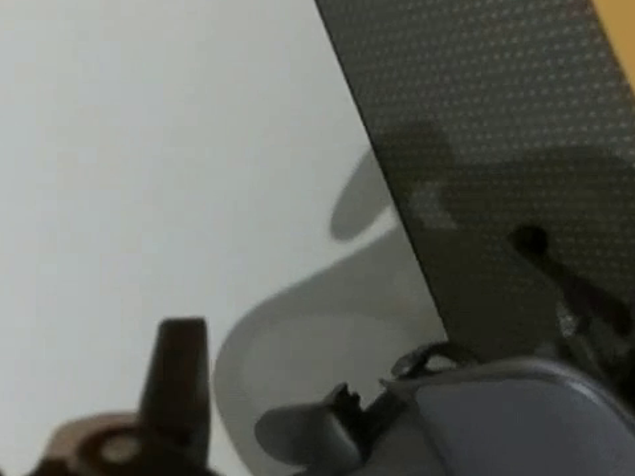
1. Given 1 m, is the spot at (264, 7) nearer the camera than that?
No.
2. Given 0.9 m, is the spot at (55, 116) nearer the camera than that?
No.
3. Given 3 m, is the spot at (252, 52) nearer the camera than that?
Yes.
